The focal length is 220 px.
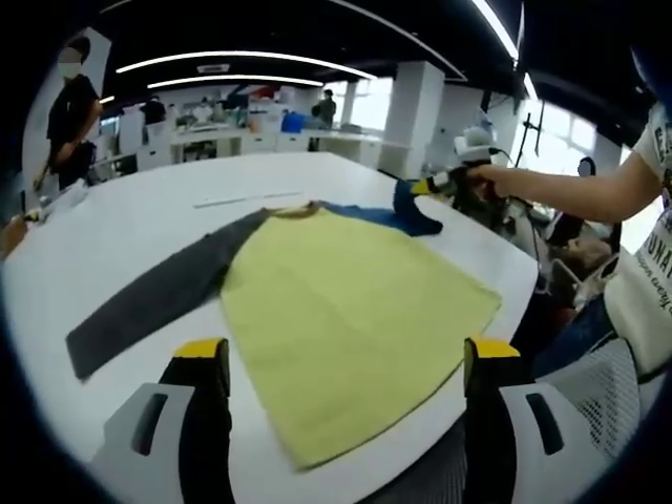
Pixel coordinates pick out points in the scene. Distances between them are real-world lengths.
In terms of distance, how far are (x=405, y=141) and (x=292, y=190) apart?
3.831 m

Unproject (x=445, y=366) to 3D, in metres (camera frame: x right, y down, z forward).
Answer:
(0.111, 0.131, 0.203)

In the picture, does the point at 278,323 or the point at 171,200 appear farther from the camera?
the point at 171,200

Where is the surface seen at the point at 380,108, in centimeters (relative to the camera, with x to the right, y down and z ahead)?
(80.1, -318.9, 431.8)

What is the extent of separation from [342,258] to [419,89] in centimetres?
424.6

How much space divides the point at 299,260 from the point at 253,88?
6203 mm

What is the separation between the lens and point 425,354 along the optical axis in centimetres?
21.8

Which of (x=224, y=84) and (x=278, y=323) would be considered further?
(x=224, y=84)

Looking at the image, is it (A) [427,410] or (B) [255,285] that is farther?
(B) [255,285]

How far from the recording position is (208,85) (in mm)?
3631

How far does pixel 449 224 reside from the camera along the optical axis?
1.856ft

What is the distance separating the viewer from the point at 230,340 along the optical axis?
0.196 m

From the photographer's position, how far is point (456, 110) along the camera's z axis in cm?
354.6

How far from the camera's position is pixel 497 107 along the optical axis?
282.3cm

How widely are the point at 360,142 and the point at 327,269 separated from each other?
9.625 ft

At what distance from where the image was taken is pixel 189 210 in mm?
421

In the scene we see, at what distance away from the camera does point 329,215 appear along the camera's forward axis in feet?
1.567
